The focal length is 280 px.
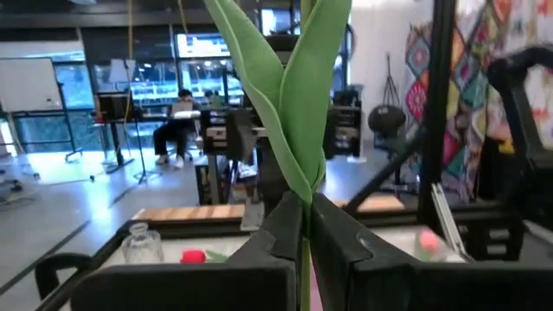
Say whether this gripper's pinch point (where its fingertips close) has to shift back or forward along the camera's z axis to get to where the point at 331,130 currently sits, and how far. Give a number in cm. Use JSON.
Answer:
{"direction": "forward", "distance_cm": 19.8}

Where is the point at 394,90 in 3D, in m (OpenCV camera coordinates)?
(1.546, -0.914, 3.746)

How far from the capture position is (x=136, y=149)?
4.286m

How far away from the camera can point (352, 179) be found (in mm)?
3326

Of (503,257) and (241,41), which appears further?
(503,257)

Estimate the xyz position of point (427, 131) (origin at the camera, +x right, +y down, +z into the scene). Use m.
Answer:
(0.320, -0.057, 0.602)

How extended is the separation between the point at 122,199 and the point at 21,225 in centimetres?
84.5

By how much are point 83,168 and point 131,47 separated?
6.323ft

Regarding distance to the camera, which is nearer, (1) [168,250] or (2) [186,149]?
(1) [168,250]

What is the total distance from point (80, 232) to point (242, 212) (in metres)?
2.334

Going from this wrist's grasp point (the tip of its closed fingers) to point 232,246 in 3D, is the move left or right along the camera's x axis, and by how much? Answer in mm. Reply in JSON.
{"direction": "left", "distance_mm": 111}

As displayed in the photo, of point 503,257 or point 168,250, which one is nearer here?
point 168,250

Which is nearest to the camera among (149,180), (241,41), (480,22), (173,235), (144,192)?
(241,41)

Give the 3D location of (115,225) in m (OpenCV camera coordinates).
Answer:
(-1.475, 0.601, 2.497)

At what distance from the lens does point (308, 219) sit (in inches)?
3.57

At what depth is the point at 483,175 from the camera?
237.3cm

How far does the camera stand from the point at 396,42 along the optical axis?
11.559 ft

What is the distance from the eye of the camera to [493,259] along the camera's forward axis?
0.667 metres

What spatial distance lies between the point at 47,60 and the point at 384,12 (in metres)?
4.794

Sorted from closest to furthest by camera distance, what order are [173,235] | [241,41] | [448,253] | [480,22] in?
[241,41]
[448,253]
[173,235]
[480,22]

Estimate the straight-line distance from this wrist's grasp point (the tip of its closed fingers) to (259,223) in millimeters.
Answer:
575

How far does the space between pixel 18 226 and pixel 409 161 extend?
3.380m

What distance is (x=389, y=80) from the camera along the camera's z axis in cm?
379.9

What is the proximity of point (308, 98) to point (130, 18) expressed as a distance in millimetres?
4893

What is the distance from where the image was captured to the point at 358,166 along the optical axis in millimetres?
3759

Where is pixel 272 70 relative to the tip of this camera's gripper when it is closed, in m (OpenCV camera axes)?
(-0.013, -0.054, 0.000)

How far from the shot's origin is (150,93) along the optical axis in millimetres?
4237
